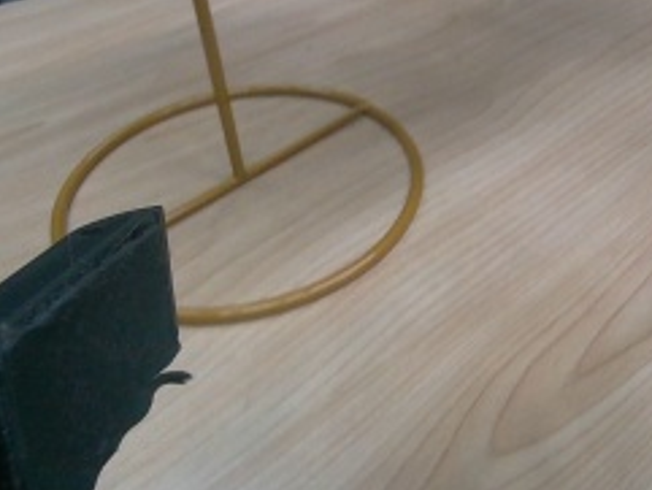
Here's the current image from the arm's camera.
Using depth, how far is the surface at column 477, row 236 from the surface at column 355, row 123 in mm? 98
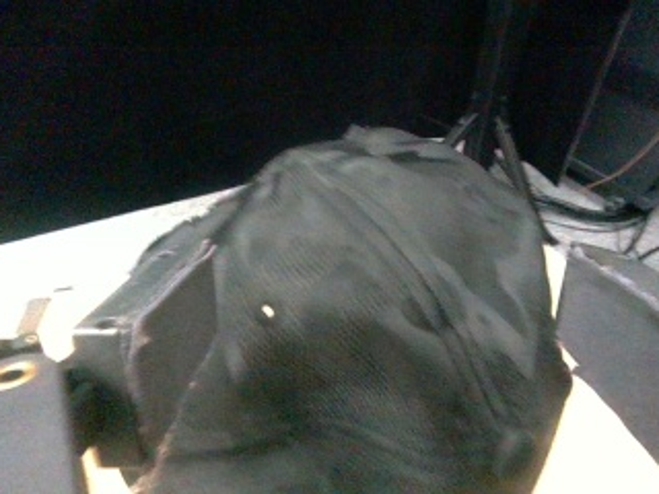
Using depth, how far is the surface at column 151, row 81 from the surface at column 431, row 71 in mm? 771
